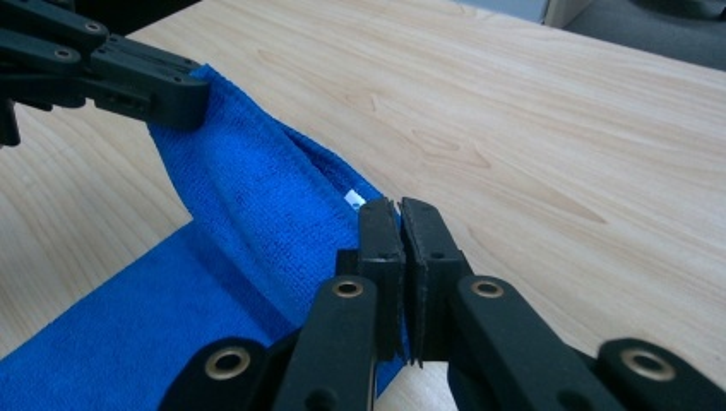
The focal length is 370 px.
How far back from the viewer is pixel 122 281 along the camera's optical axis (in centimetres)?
20.5

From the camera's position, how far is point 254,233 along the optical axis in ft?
0.438

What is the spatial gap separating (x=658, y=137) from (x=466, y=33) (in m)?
0.184

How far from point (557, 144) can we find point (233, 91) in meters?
0.207

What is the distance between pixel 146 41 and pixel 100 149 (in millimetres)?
174

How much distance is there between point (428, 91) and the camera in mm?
297

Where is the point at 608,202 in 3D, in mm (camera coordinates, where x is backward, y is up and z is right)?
(-215, 1, 143)

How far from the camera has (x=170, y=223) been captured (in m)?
0.237

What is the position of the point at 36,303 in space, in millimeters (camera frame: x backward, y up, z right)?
(-210, -56, -185)

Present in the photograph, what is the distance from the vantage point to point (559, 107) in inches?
10.66

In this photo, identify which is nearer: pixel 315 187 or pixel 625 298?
pixel 315 187

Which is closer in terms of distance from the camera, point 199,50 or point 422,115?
point 422,115

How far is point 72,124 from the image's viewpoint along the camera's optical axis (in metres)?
0.316

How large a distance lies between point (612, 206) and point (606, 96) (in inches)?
4.21

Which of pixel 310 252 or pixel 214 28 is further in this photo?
pixel 214 28

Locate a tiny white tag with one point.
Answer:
(355, 199)

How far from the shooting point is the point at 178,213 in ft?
0.793

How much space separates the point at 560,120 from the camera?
26.2 cm
